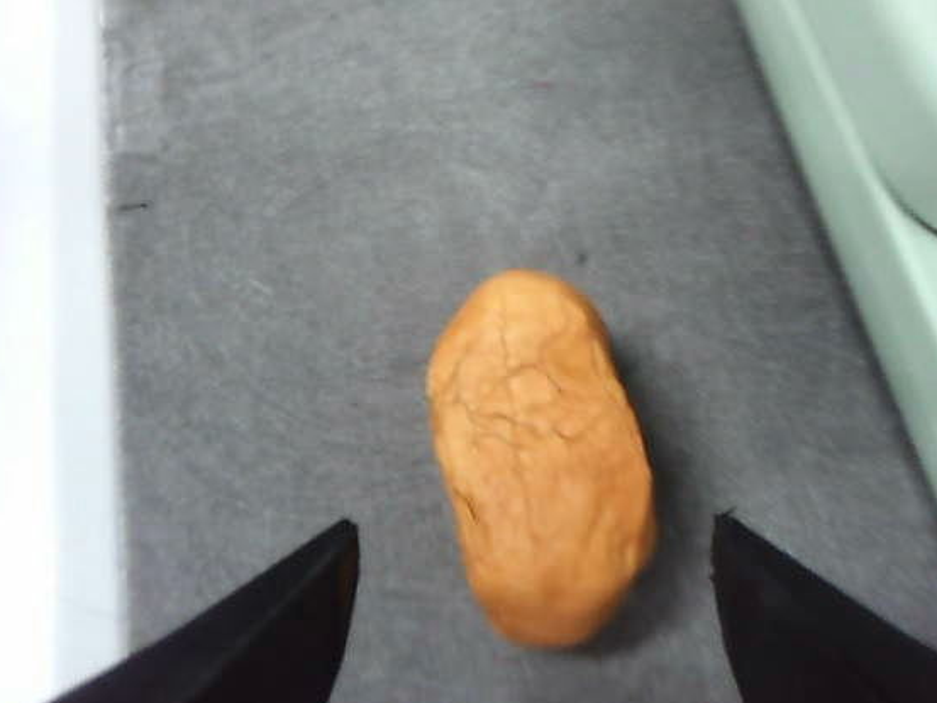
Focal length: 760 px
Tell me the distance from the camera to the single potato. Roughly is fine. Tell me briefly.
Its depth is about 17 cm.
